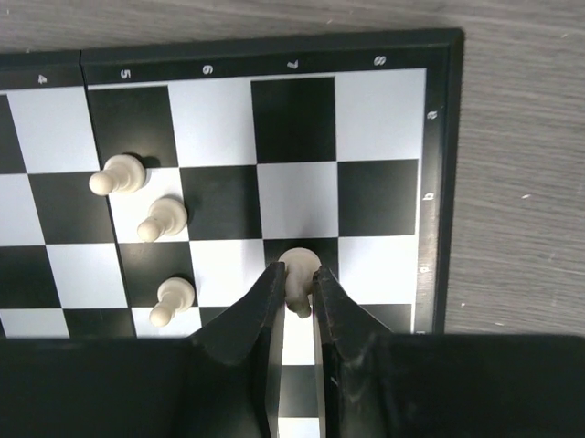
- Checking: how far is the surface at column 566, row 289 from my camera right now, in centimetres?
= 18.0
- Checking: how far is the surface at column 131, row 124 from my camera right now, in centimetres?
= 15.6
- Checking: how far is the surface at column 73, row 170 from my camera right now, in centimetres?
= 16.3
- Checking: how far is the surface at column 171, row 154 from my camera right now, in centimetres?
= 15.9
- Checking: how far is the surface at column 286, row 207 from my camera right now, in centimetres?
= 16.2
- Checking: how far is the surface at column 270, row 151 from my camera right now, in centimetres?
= 15.5
